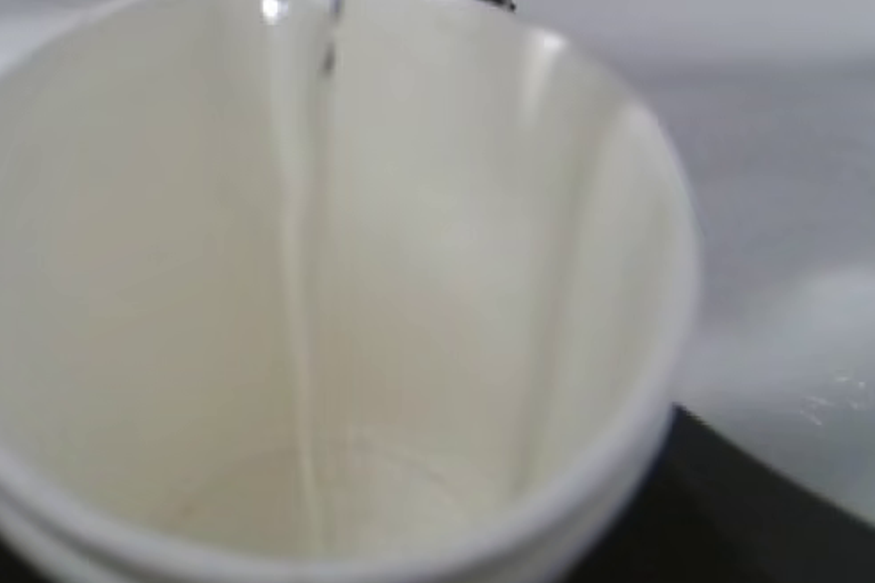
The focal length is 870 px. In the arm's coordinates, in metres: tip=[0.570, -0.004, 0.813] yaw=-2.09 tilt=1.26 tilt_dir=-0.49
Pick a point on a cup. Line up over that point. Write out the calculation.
Cup: pixel (89, 310)
Spot straight below the gripper: (329, 514)
Gap right in the picture ≈ -0.029 m
Gap up in the picture ≈ 0.002 m
Picture right, in the arm's axes = (cos(yaw), sin(yaw)) = (cos(-2.09), sin(-2.09)) = (-0.496, -0.868)
Picture up, in the arm's axes = (-sin(yaw), cos(yaw)) = (0.868, -0.496)
Move = gap right × picture right + gap up × picture up = -0.029 × (-0.496, -0.868) + 0.002 × (0.868, -0.496) = (0.016, 0.024) m
New position = tip + move = (0.570, -0.004) + (0.016, 0.024) = (0.586, 0.020) m
Length of the move = √(0.016² + 0.024²) = 0.029 m
Lined up before the move (within 0.02 m)? 0.029 ≥ 0.02, so no
